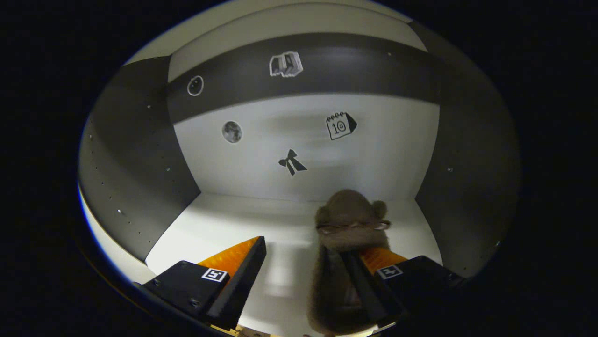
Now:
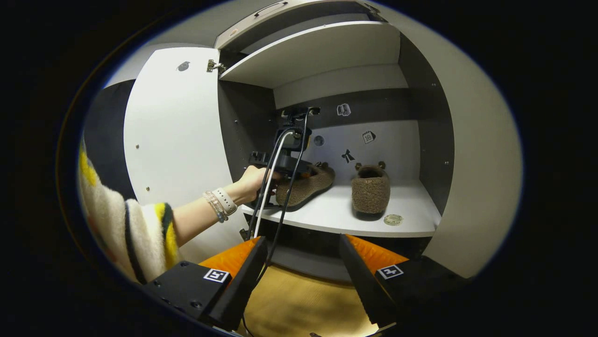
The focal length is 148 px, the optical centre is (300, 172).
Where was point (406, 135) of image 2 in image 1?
[417, 129]
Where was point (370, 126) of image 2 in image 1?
[343, 102]
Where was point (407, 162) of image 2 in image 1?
[406, 176]
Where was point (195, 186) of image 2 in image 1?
out of view
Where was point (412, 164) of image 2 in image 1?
[413, 179]
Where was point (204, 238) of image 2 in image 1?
out of view
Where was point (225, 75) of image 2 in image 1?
out of view
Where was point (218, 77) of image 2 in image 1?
out of view
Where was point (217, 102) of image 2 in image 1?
out of view
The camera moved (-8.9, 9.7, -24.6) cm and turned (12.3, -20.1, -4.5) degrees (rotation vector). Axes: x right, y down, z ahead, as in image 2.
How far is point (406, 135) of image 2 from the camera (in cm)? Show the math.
Same point in image 1: (417, 129)
Lens distortion: too large to triangulate
Depth by eye ≈ 35.1 cm
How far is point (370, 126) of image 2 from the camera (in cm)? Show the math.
Same point in image 1: (343, 102)
Lens distortion: too large to triangulate
Depth by eye ≈ 40.3 cm
